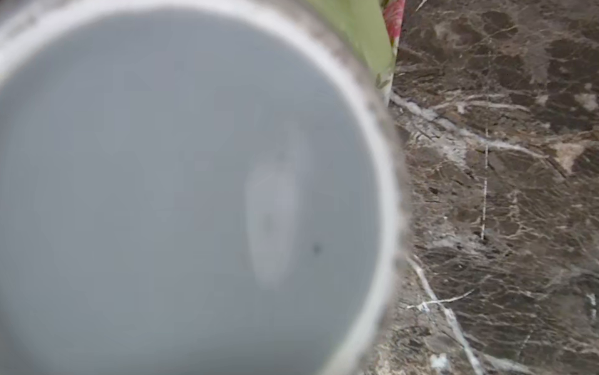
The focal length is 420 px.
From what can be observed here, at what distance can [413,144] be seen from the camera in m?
0.28

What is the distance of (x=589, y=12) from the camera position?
0.27 metres

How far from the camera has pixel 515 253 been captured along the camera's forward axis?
26.9 centimetres

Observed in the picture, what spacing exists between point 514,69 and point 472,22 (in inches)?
1.34

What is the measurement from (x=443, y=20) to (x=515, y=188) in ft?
0.33

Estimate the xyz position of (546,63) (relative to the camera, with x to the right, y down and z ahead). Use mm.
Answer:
(133, -68, 270)

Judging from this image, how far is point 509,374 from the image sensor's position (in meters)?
0.27

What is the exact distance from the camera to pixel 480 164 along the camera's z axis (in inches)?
10.70

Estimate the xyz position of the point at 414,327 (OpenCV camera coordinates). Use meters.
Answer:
(0.059, 0.070, 0.272)

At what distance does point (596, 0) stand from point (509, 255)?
0.14m

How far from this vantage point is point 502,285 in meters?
0.27

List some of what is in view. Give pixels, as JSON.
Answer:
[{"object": "mug", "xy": [151, 205]}]

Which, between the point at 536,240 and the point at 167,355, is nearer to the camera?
the point at 167,355

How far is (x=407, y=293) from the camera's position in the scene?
0.27 m

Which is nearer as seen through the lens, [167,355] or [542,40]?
[167,355]

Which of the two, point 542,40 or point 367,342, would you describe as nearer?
point 367,342

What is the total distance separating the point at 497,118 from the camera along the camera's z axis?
272 mm

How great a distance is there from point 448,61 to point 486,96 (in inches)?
1.09
